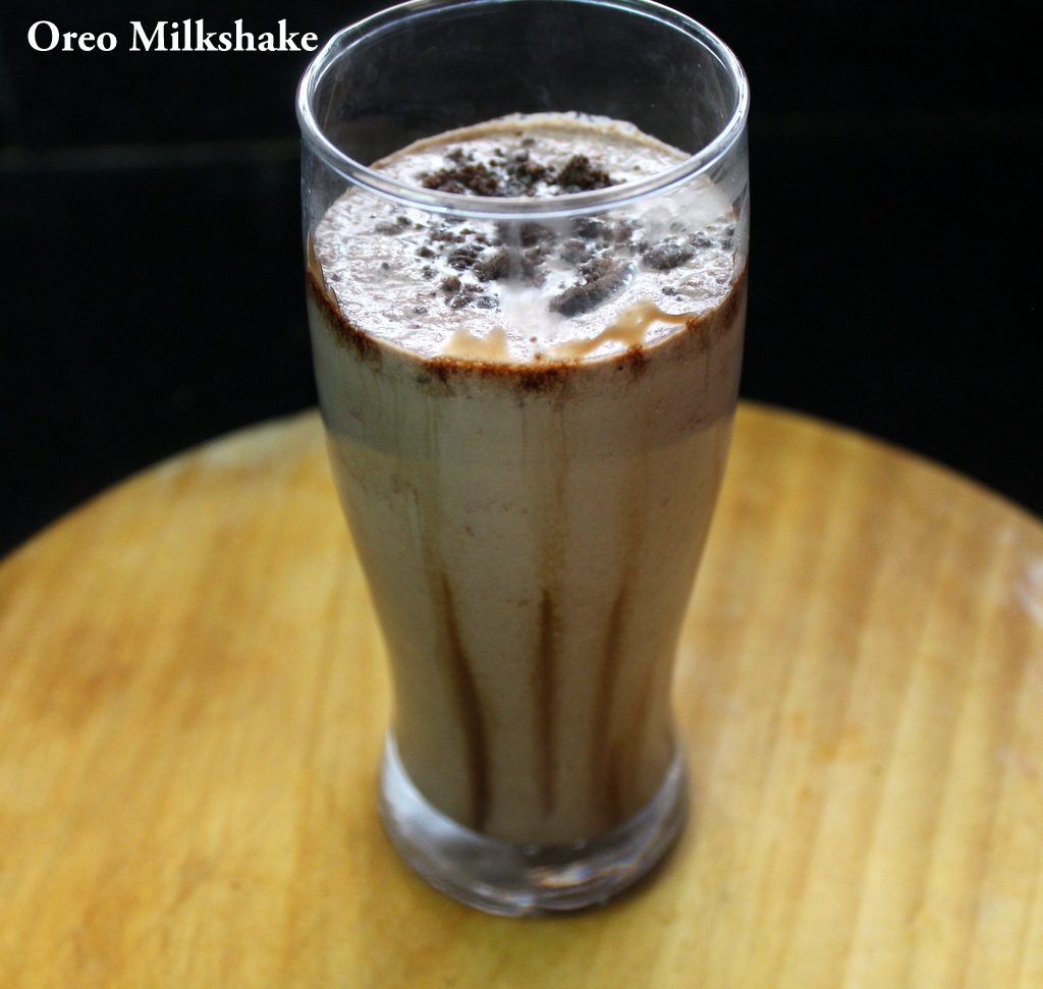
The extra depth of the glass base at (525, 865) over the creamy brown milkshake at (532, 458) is 75 millimeters.
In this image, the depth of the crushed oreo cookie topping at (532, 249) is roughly 375 millimeters.
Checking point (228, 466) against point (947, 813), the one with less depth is point (947, 813).
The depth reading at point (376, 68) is 415 millimeters.
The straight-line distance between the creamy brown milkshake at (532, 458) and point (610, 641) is 54 millimeters.
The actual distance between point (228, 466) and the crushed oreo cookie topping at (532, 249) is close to 180 millimeters.
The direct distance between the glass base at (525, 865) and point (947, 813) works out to 84 millimeters.
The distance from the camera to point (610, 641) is 424 millimeters.
